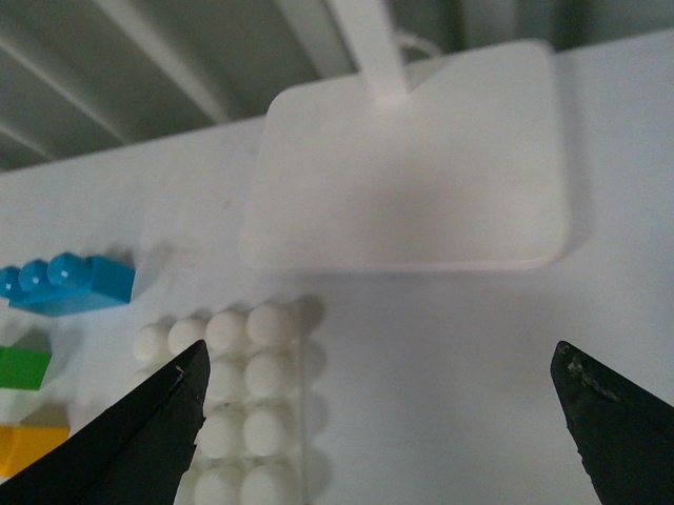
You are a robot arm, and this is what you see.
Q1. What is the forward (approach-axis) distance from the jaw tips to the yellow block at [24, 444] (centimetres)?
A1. 11.6 centimetres

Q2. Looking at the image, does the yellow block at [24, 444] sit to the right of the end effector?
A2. no

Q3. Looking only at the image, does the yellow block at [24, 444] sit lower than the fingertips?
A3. yes

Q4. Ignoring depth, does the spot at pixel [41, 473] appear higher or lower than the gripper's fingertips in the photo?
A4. lower

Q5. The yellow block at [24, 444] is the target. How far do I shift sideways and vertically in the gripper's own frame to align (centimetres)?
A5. left: 23.5 centimetres, down: 19.8 centimetres

